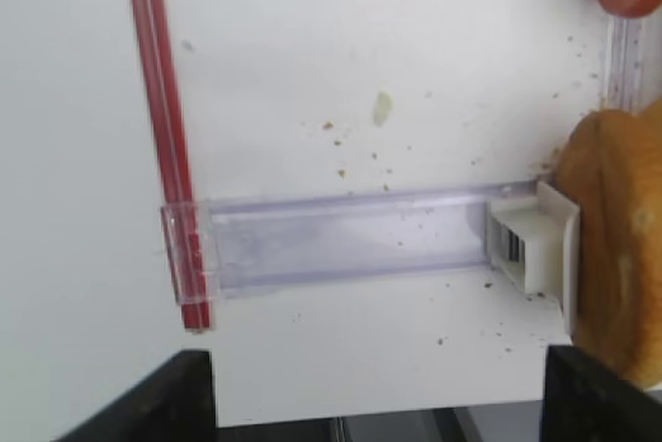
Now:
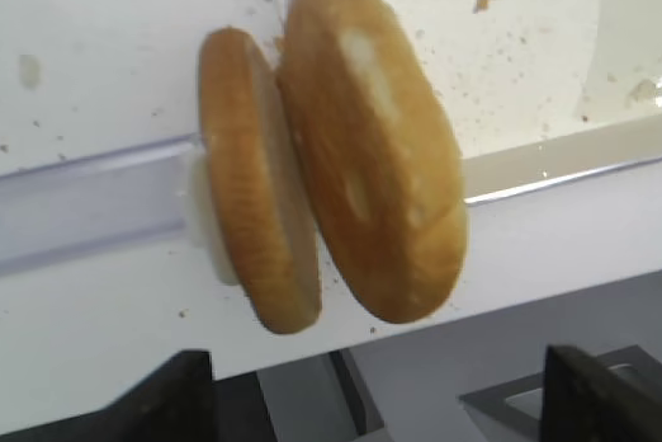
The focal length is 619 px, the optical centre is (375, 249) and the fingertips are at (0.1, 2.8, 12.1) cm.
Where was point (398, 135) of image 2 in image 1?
out of view
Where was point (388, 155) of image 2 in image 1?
out of view
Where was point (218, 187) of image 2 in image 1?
[655, 259]
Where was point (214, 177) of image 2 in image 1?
[651, 249]
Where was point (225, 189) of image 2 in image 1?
[661, 264]
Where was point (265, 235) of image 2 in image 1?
out of view
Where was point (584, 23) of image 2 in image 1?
out of view
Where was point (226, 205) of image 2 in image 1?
[659, 277]
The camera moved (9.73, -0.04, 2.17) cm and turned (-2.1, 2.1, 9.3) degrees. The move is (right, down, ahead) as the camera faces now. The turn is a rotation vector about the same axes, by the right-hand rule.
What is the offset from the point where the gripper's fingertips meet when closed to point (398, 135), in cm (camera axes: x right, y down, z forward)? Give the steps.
Same point in image 1: out of view, so can't triangulate
Depth ≈ 13.5 cm
Right of the camera = (x − centre x) × depth / focal length = (398 − 375) × 13.5 / 619 = 0.5 cm
Down from the camera = (y − centre y) × depth / focal length = (135 − 249) × 13.5 / 619 = -2.5 cm
From the fingertips = (right, down, depth) − fingertips = (0.5, -2.5, 13.5) − (0.1, 2.8, 12.1) = (0.4, -5.3, 1.4) cm
Would the fingertips close on that exact spot? no
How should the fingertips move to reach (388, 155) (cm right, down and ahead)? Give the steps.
Same point in image 1: out of view, so can't triangulate
Depth ≈ 13.7 cm
Right of the camera = (x − centre x) × depth / focal length = (388 − 375) × 13.7 / 619 = 0.3 cm
Down from the camera = (y − centre y) × depth / focal length = (155 − 249) × 13.7 / 619 = -2.1 cm
From the fingertips = (right, down, depth) − fingertips = (0.3, -2.1, 13.7) − (0.1, 2.8, 12.1) = (0.2, -4.9, 1.6) cm
Would the fingertips close on that exact spot? no
